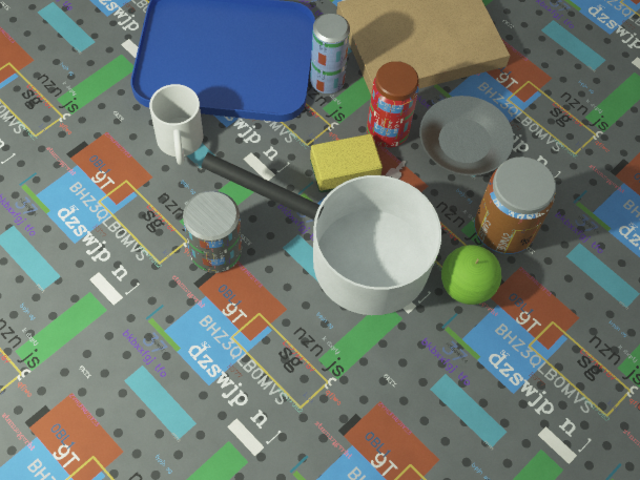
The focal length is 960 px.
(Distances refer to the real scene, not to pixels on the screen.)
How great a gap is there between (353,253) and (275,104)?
276mm

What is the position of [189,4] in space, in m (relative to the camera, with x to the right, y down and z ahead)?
(-0.210, -0.379, 1.550)

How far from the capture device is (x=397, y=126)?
1.392m

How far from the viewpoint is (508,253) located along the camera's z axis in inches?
53.87

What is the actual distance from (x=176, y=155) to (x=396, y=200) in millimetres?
318

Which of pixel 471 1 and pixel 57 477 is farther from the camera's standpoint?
pixel 471 1

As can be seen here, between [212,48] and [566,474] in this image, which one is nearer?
[566,474]

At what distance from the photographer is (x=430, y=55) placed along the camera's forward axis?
1491 mm

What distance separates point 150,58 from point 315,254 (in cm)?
44.9

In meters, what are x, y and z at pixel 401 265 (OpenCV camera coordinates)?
(0.115, 0.035, 1.357)

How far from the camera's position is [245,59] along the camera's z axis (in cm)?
150.6

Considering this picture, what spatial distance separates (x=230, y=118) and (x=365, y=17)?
0.272 metres

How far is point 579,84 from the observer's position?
59.59 inches

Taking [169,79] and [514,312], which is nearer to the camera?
[514,312]

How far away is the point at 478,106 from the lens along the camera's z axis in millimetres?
1469

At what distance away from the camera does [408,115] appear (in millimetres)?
1376

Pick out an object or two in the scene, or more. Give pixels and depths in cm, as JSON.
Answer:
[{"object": "jar", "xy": [515, 205], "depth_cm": 126.0}, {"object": "can", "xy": [329, 53], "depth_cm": 139.1}, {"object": "pot", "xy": [360, 236], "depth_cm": 137.5}, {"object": "box", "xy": [424, 33], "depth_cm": 150.9}]

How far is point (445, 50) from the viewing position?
4.906 ft
